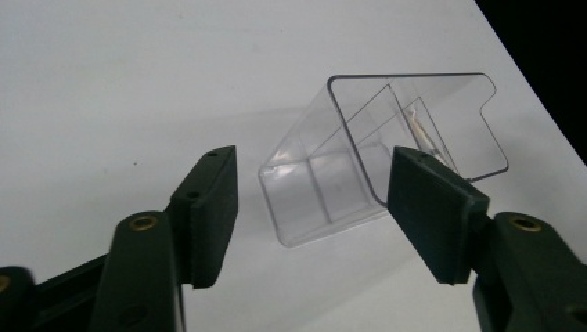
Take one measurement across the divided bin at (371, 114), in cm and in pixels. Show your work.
Actual span ≈ 15.8 cm
Edge pixels: (260, 180), (489, 100)
Span in the image = √((489 - 260)² + (180 - 100)²) = 243 px
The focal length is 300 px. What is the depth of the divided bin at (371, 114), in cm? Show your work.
Distance = focal length · actual span / span in the image = 300 · 15.8 / 243 = 19.5 cm
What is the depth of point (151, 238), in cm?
6.2
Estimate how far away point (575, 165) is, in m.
0.414
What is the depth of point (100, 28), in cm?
20.9
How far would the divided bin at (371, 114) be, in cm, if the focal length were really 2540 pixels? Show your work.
Distance = focal length · actual span / span in the image = 2540 · 15.8 / 243 = 165.2 cm
